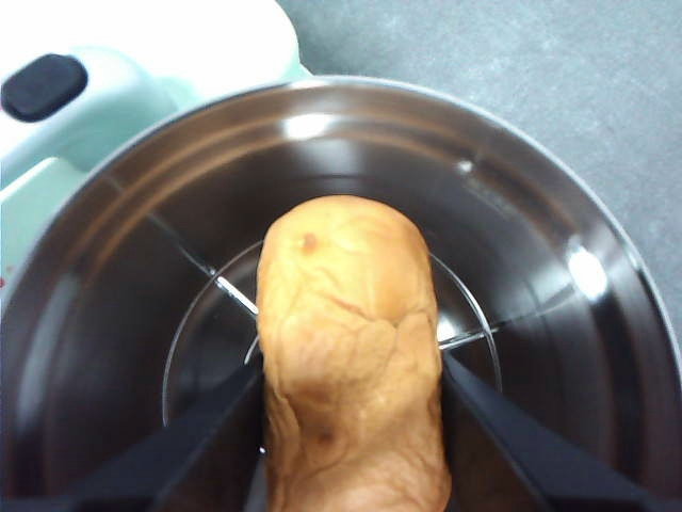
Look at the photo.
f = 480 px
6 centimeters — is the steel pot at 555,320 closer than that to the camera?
no
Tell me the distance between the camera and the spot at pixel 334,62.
28.1 centimeters
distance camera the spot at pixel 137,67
14.1 centimeters
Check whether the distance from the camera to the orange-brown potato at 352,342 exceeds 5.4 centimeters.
yes
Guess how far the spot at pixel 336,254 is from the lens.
11.6 centimeters
